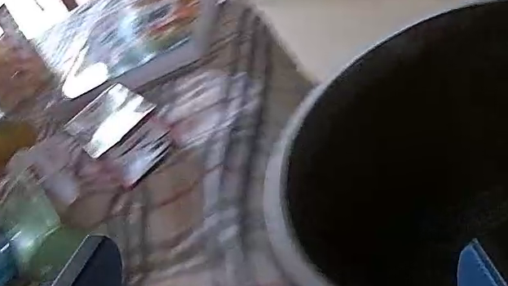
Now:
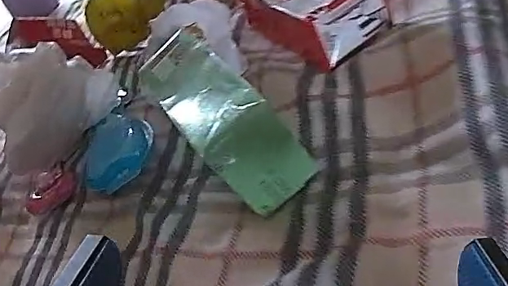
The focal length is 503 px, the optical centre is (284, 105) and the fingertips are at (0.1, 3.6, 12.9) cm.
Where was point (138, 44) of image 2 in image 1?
[2, 181]
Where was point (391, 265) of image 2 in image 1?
out of view
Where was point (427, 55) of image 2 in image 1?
[188, 173]
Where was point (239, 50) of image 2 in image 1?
[75, 177]
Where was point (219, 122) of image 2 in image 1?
[35, 246]
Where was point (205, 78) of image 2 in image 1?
[30, 212]
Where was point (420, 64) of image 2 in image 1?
[183, 181]
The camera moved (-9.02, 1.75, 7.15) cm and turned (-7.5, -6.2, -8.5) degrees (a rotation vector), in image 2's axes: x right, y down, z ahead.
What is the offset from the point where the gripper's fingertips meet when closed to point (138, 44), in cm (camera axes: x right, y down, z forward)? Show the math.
In image 1: (2, 181)
Lens distortion: too large to triangulate
Depth by eye: about 35.4 cm
Right of the camera: about -10.6 cm
Down from the camera: about -4.4 cm
Offset = (right, down, depth) - fingertips = (-10.6, -4.4, 35.4) - (0.1, 3.6, 12.9) = (-10.7, -8.0, 22.5) cm
If I closed now, would that point be between the fingertips? no
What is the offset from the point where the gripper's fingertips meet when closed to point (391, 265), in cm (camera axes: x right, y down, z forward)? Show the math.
In image 1: out of view, so can't triangulate
Depth by eye: about 16.4 cm
Right of the camera: about 3.7 cm
Down from the camera: about 5.5 cm
Offset = (right, down, depth) - fingertips = (3.7, 5.5, 16.4) - (0.1, 3.6, 12.9) = (3.6, 1.9, 3.5) cm
If I closed now, would that point be between the fingertips? no
